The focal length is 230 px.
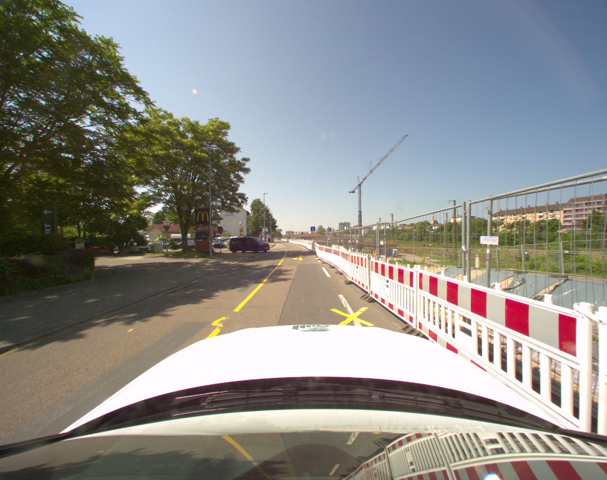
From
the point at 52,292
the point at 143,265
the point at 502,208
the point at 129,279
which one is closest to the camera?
the point at 502,208

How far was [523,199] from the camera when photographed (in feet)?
7.76

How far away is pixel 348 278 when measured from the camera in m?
7.95

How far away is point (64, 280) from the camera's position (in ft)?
25.0

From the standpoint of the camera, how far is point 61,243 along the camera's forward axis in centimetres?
820

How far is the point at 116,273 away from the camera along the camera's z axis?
1035cm

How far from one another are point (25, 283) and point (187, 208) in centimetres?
1819

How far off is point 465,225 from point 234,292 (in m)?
6.11

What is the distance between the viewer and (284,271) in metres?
11.0

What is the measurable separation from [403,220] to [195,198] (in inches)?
999

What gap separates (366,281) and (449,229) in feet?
9.50

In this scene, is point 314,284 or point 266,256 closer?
point 314,284

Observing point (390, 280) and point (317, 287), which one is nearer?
point (390, 280)

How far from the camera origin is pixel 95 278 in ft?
29.5

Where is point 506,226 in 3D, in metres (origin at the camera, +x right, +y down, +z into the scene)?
(2.18, -0.13, 2.50)

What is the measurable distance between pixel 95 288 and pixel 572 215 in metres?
10.9

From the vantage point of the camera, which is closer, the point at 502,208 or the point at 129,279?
the point at 502,208

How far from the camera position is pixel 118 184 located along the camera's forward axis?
1003 centimetres

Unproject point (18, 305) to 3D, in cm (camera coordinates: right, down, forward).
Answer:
(-704, 161, 553)

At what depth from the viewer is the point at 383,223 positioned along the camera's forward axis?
605 centimetres

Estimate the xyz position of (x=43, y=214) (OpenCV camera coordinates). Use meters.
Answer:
(-11.08, -1.00, 9.52)

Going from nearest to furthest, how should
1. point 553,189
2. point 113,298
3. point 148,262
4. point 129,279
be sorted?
point 553,189
point 113,298
point 129,279
point 148,262

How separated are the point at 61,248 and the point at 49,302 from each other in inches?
139
